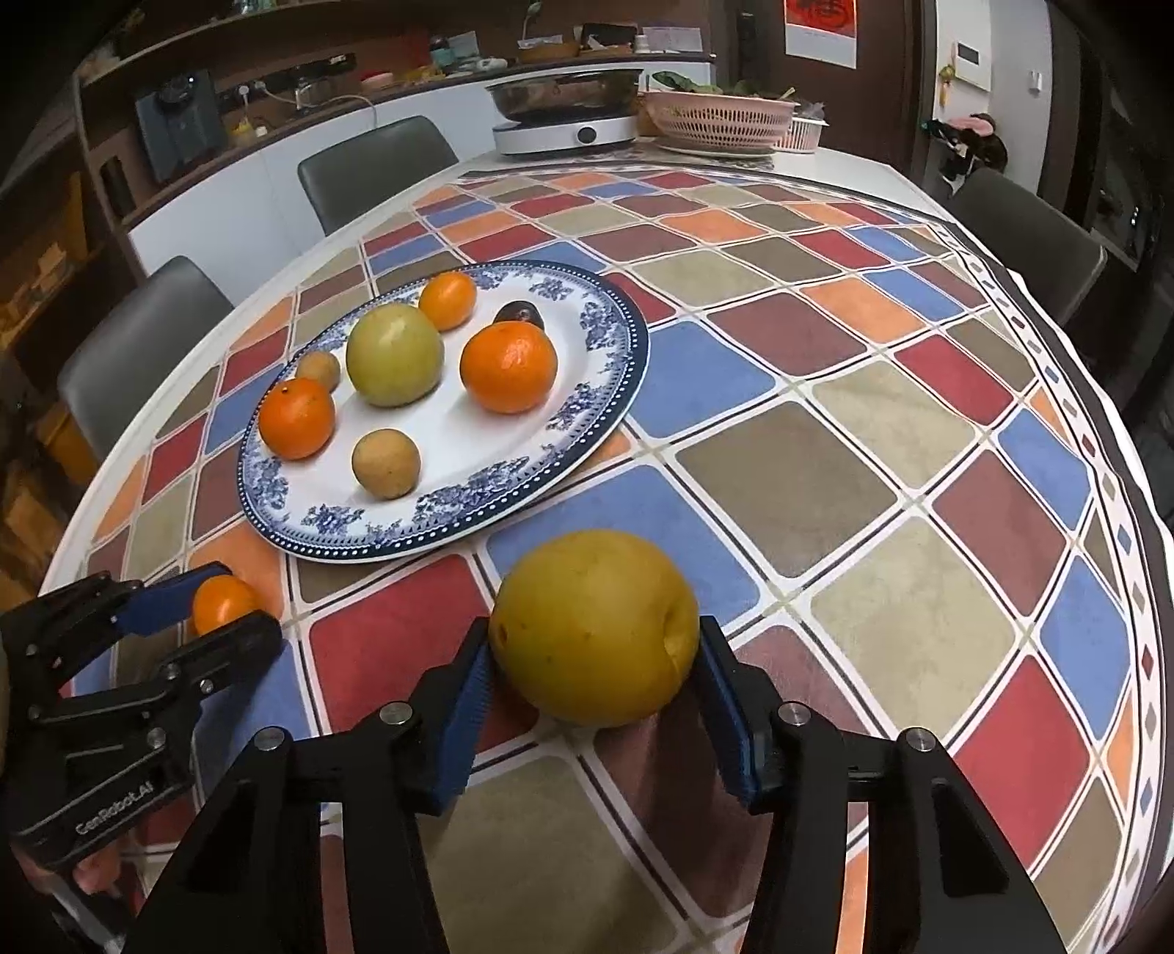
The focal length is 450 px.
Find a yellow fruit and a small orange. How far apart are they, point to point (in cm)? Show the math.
Yellow fruit: at (593, 624), depth ≈ 8.8 cm
Small orange: at (295, 422), depth ≈ 16.8 cm
Gap across the image ≈ 14.6 cm
Depth gap = 16.8 − 8.8 = 8.0 cm
Total distance = √(gap across the image² + depth gap²) = √(14.6² + 8.0²) = 16.6 cm
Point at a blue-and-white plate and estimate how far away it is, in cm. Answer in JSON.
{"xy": [483, 465], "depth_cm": 16.6}
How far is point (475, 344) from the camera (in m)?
0.169
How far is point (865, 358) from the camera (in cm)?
19.7
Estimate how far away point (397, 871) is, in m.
0.041
